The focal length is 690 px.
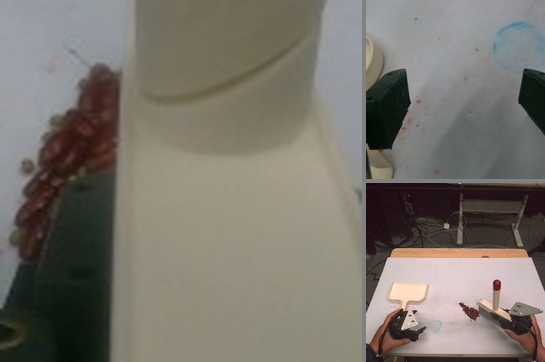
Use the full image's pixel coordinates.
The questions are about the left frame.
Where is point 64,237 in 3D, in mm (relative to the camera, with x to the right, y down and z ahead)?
(-16, 8, 92)

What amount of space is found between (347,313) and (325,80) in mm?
202

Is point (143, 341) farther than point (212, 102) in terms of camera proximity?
No

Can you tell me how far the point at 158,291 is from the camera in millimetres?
80

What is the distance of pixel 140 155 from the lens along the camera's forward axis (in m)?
0.10

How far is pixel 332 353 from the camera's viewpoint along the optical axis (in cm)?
7.3

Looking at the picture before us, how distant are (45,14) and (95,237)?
213mm

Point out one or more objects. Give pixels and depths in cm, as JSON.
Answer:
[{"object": "beads", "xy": [67, 152], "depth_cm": 22.0}, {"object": "brush", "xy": [253, 304], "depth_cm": 7.9}]

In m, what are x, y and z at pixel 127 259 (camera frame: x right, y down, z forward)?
(-0.007, 0.010, 0.084)

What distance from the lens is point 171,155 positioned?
0.10 meters

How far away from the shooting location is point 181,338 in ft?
0.25

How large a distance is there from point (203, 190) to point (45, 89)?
0.17 meters

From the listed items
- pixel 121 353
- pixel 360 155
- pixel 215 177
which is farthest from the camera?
pixel 360 155

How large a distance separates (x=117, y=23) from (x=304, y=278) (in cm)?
22.0

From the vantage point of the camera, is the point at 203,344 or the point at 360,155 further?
the point at 360,155

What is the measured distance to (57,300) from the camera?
0.268 feet

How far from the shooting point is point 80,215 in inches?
3.80

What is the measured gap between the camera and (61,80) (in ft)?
0.84
